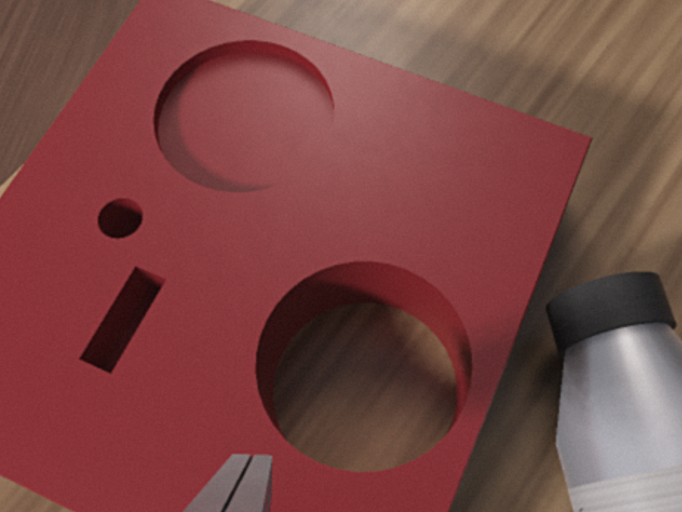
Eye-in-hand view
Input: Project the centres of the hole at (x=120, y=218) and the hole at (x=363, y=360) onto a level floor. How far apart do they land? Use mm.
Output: 75 mm
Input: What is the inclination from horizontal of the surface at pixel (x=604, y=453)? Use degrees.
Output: 50 degrees
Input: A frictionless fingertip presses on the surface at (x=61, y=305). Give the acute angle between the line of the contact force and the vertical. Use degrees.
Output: 0 degrees
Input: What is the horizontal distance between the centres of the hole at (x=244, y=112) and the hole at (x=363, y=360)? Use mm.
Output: 79 mm
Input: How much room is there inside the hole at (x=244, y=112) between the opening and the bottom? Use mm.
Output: 5 mm
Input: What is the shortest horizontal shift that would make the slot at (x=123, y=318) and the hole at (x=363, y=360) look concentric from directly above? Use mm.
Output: 61 mm
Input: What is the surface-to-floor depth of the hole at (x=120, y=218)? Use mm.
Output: 12 mm
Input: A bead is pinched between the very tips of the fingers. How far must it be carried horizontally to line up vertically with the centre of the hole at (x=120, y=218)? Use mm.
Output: 80 mm
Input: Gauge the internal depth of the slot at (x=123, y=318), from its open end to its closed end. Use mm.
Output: 12 mm
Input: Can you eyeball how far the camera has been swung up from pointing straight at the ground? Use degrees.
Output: 24 degrees
